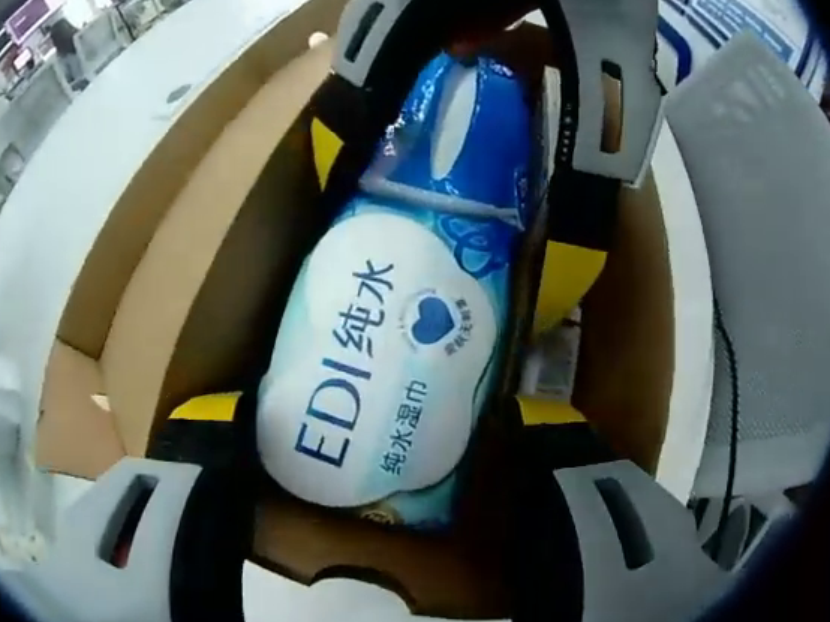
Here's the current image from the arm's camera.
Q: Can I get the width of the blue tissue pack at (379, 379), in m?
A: 0.077 metres
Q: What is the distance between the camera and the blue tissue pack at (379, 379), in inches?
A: 3.9 inches
